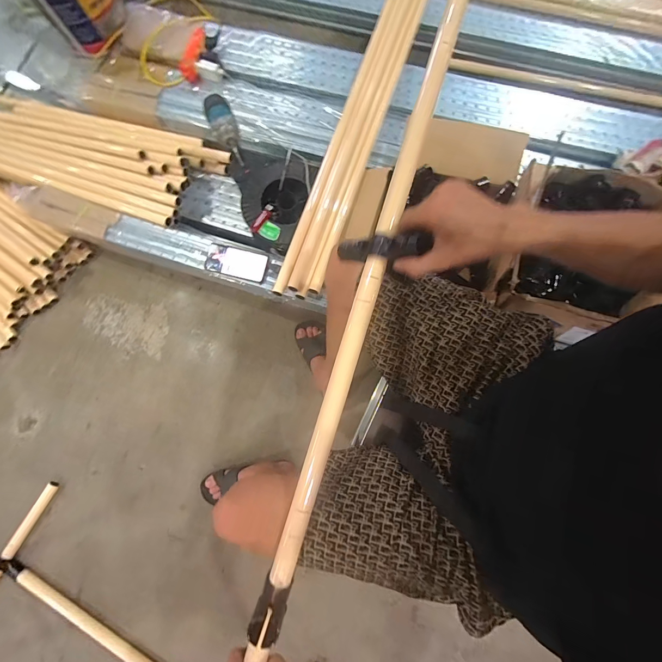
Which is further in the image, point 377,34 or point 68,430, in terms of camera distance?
point 377,34

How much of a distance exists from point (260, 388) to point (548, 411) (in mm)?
721

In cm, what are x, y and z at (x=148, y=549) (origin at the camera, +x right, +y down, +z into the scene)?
(-48.5, 58.1, 88.0)

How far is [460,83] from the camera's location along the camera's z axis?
3.363ft

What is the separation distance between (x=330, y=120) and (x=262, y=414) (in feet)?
2.99

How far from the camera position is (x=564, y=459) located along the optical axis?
15.91 inches

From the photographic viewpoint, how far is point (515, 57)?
1106 millimetres

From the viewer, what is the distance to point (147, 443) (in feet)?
3.01

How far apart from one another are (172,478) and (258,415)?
28.7 centimetres

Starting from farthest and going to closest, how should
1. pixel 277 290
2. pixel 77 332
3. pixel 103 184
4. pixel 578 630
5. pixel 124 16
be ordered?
pixel 124 16 → pixel 77 332 → pixel 103 184 → pixel 277 290 → pixel 578 630

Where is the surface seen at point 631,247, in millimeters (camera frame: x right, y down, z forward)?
(310, -86, 341)

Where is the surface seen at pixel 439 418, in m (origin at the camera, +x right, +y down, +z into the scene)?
(0.156, 0.126, 0.476)

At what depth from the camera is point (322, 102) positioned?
1.03m

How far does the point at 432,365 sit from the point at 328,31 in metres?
1.32

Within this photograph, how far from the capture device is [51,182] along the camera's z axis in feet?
3.07

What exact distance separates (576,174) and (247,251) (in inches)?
31.41

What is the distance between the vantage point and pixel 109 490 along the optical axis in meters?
0.92

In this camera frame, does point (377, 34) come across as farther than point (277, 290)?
Yes

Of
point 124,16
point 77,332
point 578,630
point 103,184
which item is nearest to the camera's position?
point 578,630

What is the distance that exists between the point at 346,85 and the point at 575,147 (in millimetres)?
729

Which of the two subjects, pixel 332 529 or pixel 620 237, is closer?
pixel 620 237

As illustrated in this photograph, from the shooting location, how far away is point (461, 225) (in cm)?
33.7

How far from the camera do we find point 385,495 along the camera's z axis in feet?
1.45
